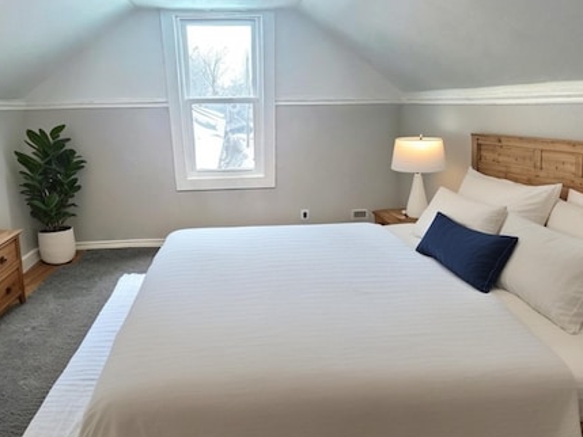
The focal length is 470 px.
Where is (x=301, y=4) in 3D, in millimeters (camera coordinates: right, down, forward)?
(79, -1921, 4365)

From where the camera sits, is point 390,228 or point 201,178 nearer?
point 390,228

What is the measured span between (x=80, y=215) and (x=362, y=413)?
3.99m

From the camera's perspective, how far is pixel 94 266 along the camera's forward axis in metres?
4.23

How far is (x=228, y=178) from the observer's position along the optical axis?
4.86m

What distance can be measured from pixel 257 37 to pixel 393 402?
13.1 feet

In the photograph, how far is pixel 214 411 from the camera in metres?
1.47

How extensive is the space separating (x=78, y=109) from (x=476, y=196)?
11.9 ft

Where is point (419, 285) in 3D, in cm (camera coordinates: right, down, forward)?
(60, 32, 226)

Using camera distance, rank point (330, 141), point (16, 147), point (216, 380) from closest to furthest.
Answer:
point (216, 380), point (16, 147), point (330, 141)

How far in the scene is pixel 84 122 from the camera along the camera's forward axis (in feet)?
14.8

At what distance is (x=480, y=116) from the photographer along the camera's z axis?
355 centimetres

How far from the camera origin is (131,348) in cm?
172

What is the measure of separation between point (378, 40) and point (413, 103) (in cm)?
97

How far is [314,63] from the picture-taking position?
479 centimetres

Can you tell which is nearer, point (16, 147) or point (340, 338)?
point (340, 338)

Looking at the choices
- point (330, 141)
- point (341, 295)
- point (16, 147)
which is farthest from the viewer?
point (330, 141)

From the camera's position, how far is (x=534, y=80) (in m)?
2.86

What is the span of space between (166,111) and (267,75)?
1051 millimetres

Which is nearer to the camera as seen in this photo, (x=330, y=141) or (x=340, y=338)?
(x=340, y=338)

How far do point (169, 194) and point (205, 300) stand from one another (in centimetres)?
288

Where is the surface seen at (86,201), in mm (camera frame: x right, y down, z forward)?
(-2055, -168, 4662)

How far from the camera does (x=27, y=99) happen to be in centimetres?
440
